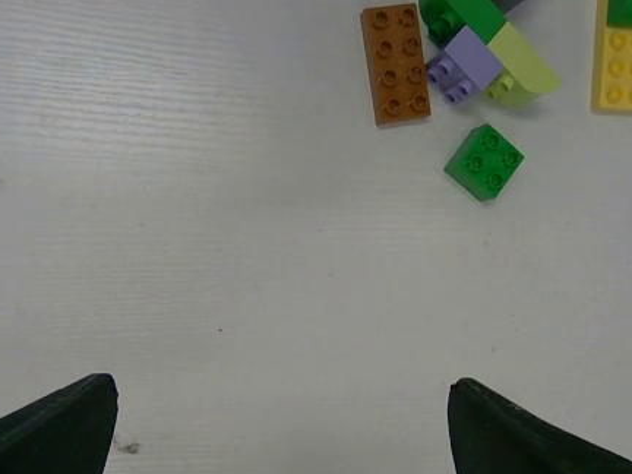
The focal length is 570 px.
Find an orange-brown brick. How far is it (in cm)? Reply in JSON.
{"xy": [395, 63], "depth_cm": 32.4}
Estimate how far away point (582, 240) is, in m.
0.368
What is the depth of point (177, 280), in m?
0.326
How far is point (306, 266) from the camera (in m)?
0.338
